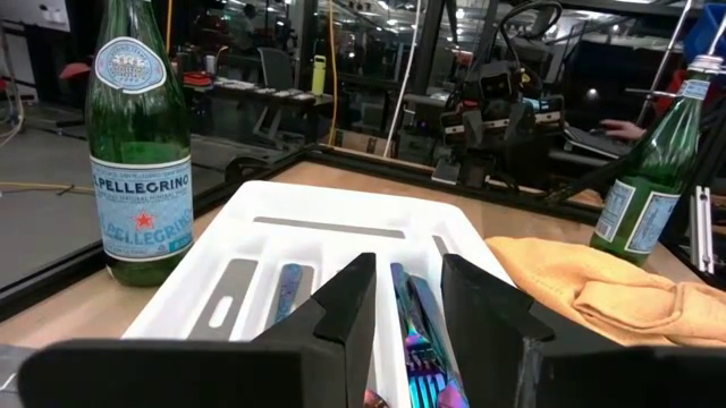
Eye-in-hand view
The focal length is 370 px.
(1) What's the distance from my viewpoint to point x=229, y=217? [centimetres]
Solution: about 41.3 cm
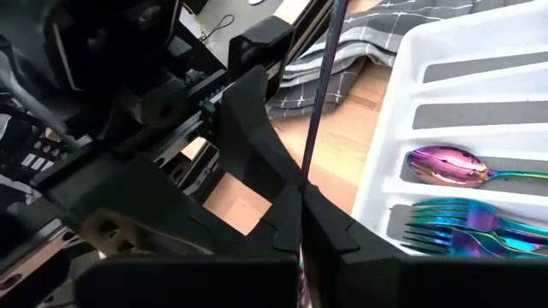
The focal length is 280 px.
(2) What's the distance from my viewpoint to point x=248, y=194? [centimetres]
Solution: about 40.1 cm
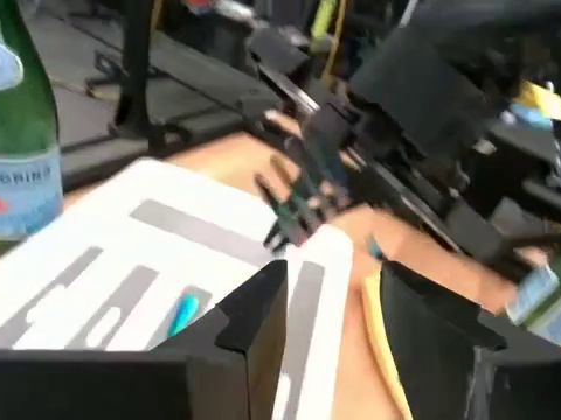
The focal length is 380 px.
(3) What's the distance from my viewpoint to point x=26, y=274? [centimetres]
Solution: about 35.0 cm
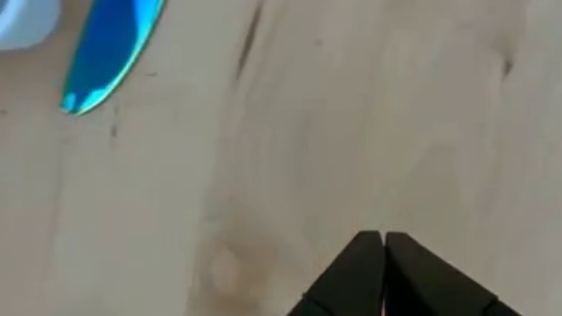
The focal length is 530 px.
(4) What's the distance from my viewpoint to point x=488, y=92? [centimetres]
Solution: about 18.4 cm
